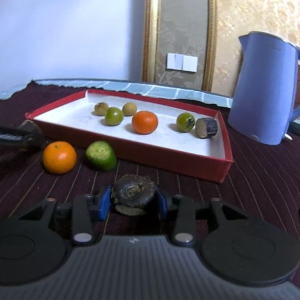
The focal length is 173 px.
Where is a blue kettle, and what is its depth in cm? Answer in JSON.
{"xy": [268, 92], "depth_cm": 24.7}
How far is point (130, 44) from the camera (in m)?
0.875
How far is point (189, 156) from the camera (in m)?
0.179
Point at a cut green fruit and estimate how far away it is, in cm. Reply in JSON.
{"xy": [101, 155], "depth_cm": 19.1}
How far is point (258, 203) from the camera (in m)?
0.153
